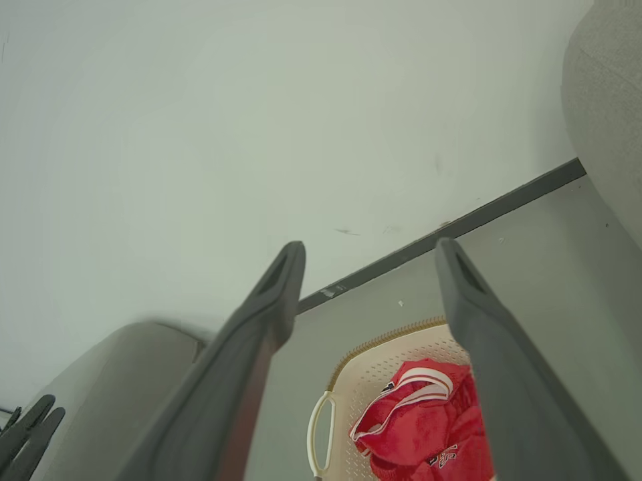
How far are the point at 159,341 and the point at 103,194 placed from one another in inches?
16.14

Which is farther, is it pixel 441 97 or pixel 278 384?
pixel 278 384

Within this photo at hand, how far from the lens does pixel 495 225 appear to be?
2.189 ft

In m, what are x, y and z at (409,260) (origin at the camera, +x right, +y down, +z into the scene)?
(0.218, 0.049, 0.792)

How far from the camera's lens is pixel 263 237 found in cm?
75.9

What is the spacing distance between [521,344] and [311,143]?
1.838 ft

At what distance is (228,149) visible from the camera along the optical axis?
0.617 meters

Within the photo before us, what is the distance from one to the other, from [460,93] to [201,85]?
0.396 m

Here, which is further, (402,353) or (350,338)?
(350,338)

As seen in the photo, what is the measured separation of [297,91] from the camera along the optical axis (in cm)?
53.0

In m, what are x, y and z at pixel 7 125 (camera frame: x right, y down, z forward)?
(-0.552, -0.201, 0.624)

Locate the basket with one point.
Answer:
[352,361]

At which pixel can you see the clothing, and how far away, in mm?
[423,421], 436 mm

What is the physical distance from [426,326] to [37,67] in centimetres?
70.4

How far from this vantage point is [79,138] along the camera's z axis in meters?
0.627

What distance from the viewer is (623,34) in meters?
0.245

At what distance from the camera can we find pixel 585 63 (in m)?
0.290

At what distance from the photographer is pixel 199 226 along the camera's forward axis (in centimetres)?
76.1

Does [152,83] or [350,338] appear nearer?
[152,83]
